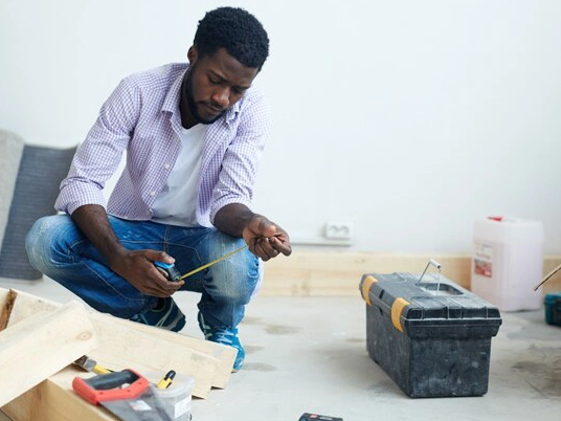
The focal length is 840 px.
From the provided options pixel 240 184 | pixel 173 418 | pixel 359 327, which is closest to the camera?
pixel 173 418

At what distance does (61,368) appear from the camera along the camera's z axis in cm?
178

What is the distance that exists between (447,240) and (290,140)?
0.83 m

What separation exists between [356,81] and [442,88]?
1.27 feet

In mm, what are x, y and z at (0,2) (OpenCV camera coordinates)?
(-1171, -870, 3554)

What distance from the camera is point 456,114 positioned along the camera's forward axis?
369cm

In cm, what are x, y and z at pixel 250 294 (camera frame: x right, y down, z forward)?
(-8, 24, 240)

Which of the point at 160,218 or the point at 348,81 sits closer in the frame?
the point at 160,218

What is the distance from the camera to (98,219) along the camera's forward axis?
228cm

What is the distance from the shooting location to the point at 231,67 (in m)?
2.20

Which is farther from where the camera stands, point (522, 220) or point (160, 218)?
point (522, 220)

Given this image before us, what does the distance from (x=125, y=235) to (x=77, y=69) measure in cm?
141

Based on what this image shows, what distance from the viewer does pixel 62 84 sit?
361 centimetres

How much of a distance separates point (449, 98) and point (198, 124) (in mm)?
1605

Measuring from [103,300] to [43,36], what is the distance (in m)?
1.61

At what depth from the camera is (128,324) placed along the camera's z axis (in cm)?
210

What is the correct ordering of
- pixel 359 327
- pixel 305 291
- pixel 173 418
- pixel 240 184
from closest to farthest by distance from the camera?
pixel 173 418 → pixel 240 184 → pixel 359 327 → pixel 305 291

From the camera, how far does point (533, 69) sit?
145 inches

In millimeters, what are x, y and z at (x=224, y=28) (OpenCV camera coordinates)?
(-148, -481, 2228)

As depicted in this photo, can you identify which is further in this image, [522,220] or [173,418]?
[522,220]

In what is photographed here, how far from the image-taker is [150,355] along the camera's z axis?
79.0 inches

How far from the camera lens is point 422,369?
2.20 meters

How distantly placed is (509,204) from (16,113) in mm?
2189
